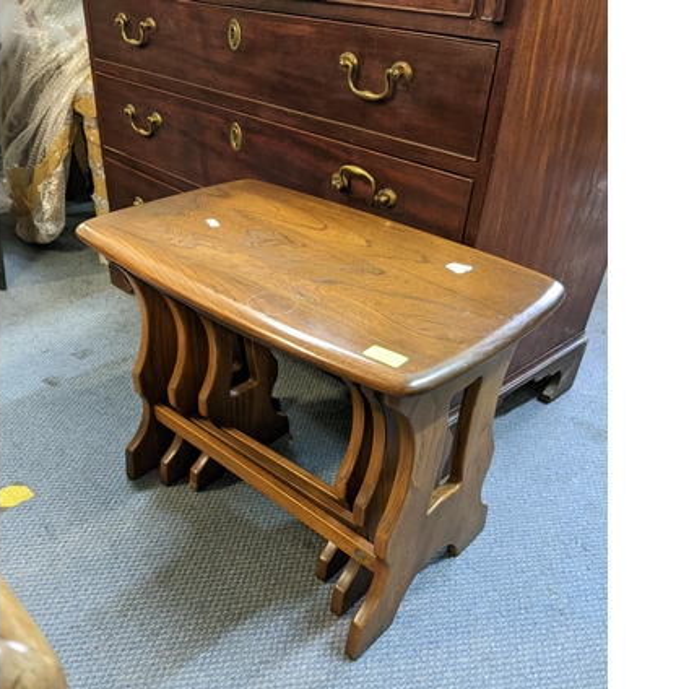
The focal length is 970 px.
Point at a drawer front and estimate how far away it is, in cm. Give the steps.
Pixel: (278, 158)
Edges: (99, 109), (467, 210)
Size in the image = sqrt((467 - 99)**2 + (210 - 109)**2) = 382 px
Real size ~ 57.4 cm
Distance = focal length * real size / size in the image = 970 * 57.4 / 382 = 145.8 cm
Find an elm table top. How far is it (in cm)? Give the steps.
Pixel: (330, 283)
Edges: (82, 225), (540, 322)
Size in the image = sqrt((540 - 82)**2 + (322 - 225)**2) = 468 px
Real size ~ 53.4 cm
Distance = focal length * real size / size in the image = 970 * 53.4 / 468 = 110.7 cm
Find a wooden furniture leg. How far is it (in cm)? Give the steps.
Pixel: (420, 494)
Edges: (355, 657), (511, 348)
Size in the image = sqrt((511 - 355)**2 + (657 - 348)**2) = 346 px
Real size ~ 41.9 cm
Distance = focal length * real size / size in the image = 970 * 41.9 / 346 = 117.5 cm
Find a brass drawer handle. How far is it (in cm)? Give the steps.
Pixel: (390, 77)
Edges: (342, 69), (408, 82)
Size in the image = sqrt((408 - 342)**2 + (82 - 69)**2) = 67 px
Real size ~ 8.5 cm
Distance = focal length * real size / size in the image = 970 * 8.5 / 67 = 123.1 cm
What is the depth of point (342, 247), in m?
1.18
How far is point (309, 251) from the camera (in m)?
1.17
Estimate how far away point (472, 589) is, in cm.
131.3
